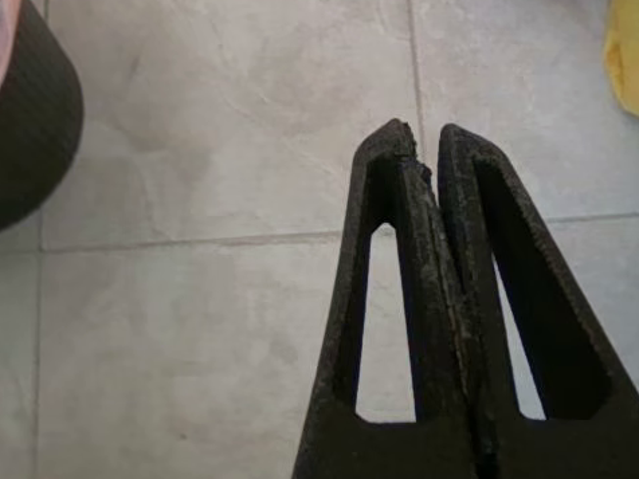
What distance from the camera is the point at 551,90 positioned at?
0.680 meters

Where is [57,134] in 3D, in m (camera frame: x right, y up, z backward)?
(-0.189, 0.077, -0.633)

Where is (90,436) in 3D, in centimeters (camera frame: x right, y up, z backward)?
(-16.5, -14.2, -64.6)

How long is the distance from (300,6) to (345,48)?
0.176 feet

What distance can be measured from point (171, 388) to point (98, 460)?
0.233ft

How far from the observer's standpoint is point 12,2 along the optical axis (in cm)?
46.5

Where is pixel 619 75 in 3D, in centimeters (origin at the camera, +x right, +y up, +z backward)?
(23.6, 12.9, -66.2)

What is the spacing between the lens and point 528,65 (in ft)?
2.248

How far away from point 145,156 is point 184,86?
0.212 ft

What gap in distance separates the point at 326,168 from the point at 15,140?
0.230 meters

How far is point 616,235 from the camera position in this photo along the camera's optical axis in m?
0.655

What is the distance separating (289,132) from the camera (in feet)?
2.245

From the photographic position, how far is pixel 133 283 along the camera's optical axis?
2.189 ft

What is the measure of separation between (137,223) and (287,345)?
5.90 inches

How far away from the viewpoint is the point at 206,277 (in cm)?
66.6

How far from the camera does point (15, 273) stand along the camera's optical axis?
2.205 feet

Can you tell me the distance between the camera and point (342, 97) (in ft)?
2.256

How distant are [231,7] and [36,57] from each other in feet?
0.631
